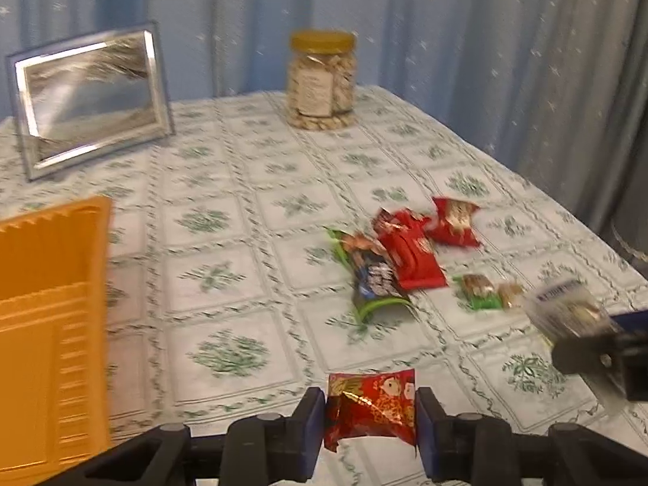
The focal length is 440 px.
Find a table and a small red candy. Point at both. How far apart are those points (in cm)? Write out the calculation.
Table: pixel (240, 295), depth: about 33.7 cm
Small red candy: pixel (372, 411), depth: about 14.3 cm
Difference across the image: about 10.9 cm
Depth difference = 33.7 - 14.3 = 19.4 cm
Straight-line distance = sqrt(difference across the image^2 + depth difference^2) = sqrt(10.9^2 + 19.4^2) = 22.3 cm
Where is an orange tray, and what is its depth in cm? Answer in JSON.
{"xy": [6, 342], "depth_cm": 26.0}
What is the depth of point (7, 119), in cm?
56.7
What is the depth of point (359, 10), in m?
0.750
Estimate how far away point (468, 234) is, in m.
0.405
